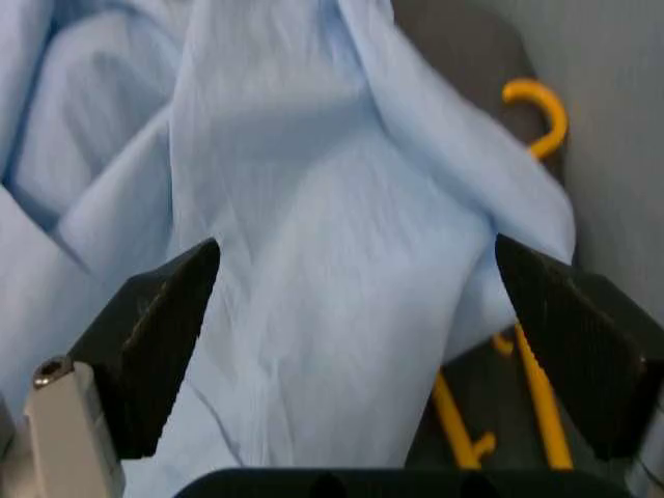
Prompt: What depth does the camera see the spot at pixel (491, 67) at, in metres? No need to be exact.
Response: The depth is 0.32 metres.

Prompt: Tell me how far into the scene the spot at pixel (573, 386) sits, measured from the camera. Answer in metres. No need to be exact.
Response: Roughly 0.09 metres from the viewpoint.

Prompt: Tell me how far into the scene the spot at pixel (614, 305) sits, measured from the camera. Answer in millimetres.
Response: It's about 80 millimetres away.

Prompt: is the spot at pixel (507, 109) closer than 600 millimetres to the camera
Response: yes

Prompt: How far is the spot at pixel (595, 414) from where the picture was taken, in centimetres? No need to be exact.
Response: Roughly 8 centimetres from the viewpoint.

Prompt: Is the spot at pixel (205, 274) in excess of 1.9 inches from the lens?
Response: yes

